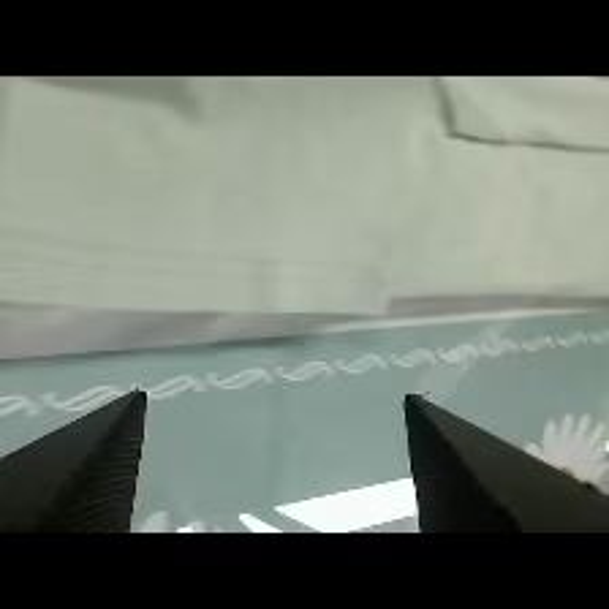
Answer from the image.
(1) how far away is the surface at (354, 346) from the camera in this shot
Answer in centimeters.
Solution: 33.3 centimeters
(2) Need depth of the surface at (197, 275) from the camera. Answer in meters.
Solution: 0.278 meters
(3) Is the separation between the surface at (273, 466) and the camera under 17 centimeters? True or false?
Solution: false
